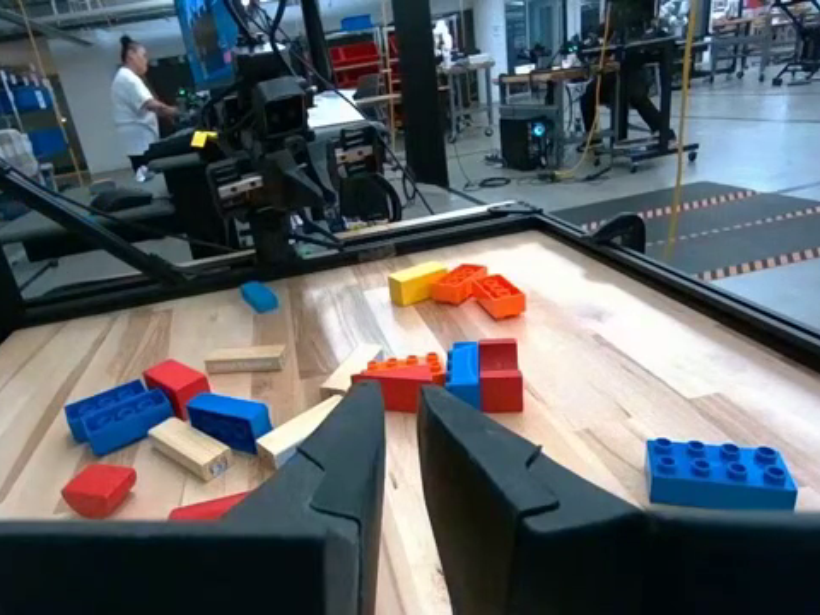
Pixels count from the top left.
Prompt: Suppose a caption reads 'the blue block at (702,475) appears on the right side of the red block at (94,492)'. Is the caption in error?
Options: yes | no
Response: no

Prompt: If the red block at (94,492) were knocked directly away from the blue block at (702,475), would it slide toward the left or right edge of the picture?
Options: right | left
Response: left

